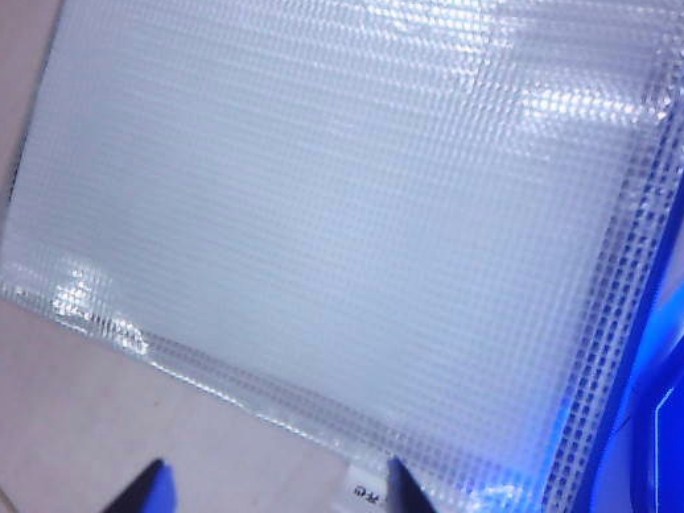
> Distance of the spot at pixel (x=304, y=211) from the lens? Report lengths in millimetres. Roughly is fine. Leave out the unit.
201
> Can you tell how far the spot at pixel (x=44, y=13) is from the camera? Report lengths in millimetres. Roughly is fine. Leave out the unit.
246
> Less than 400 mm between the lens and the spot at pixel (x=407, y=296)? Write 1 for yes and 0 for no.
1
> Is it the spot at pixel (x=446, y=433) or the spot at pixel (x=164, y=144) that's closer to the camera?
spot at pixel (x=446, y=433)
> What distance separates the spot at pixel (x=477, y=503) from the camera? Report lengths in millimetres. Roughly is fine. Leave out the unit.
177
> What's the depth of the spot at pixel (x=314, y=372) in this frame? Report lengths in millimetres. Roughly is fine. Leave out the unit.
196
